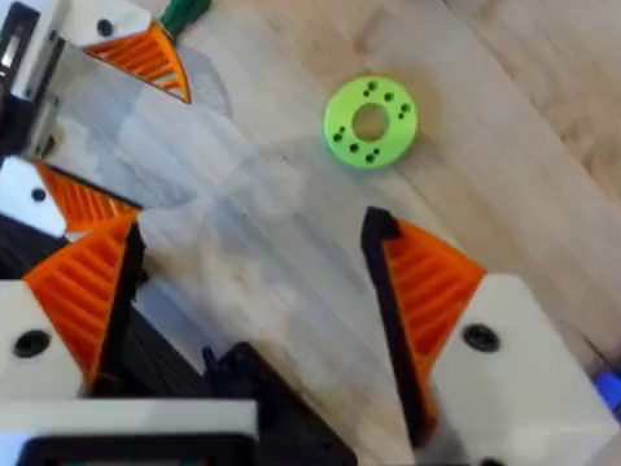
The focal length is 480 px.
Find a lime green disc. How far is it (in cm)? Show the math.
Location: (372, 90)
Edges: (324, 122), (416, 122)
Apparent span = 416 - 324 = 92 px
True span ≈ 9.0 cm
Distance = focal length × true span / apparent span = 480 × 9.0 / 92 = 47.0 cm
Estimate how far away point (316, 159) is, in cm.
49.8
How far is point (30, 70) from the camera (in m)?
0.301
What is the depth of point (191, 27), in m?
0.490
